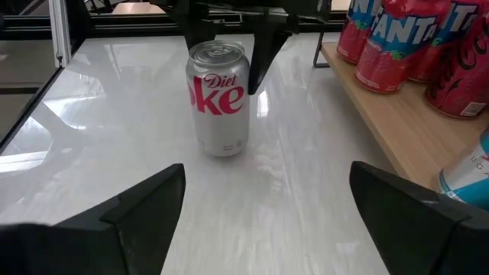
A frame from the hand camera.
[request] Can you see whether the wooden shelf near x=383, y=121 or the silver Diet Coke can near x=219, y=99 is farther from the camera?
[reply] That would be the wooden shelf.
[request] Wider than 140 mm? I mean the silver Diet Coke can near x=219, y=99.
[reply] No
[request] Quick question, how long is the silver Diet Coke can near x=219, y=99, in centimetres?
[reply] 12.6 cm or so.
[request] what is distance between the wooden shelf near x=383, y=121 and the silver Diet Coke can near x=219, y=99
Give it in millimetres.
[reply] Roughly 199 mm.
